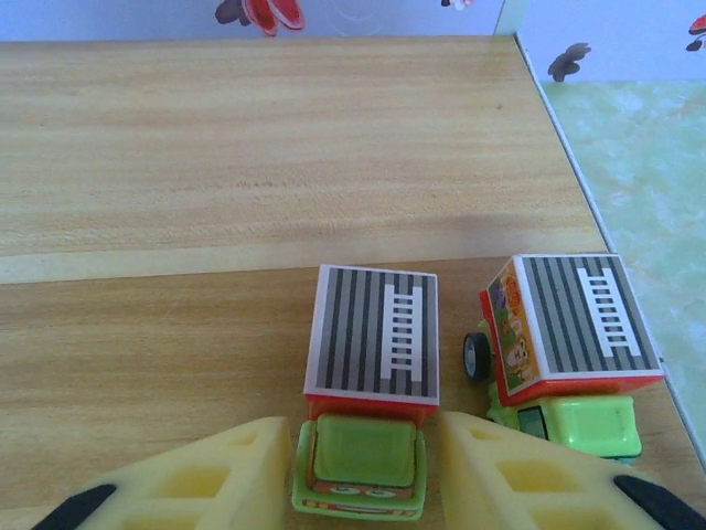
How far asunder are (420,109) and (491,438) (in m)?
0.133

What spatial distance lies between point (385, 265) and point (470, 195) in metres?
0.043

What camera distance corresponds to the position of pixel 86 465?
0.105m

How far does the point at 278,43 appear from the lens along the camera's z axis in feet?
0.619

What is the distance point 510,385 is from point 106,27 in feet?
1.364

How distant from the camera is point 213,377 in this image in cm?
11.7

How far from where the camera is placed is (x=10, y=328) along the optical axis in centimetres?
12.1

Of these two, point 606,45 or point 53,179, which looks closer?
point 53,179

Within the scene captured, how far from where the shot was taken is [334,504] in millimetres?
91

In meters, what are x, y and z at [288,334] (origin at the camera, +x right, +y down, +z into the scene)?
(-0.020, 0.020, 0.124)

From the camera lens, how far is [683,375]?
29.1 cm

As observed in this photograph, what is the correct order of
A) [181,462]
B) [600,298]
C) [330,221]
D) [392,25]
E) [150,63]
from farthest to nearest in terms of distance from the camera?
[392,25], [150,63], [330,221], [600,298], [181,462]

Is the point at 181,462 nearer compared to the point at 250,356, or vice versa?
the point at 181,462

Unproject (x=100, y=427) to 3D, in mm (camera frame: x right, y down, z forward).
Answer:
(-66, 42, 109)

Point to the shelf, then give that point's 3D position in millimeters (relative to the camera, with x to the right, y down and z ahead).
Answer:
(166, 221), at (-63, -15, 141)

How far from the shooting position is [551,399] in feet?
0.293

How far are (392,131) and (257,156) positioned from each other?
52 millimetres

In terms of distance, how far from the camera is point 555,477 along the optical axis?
67 millimetres
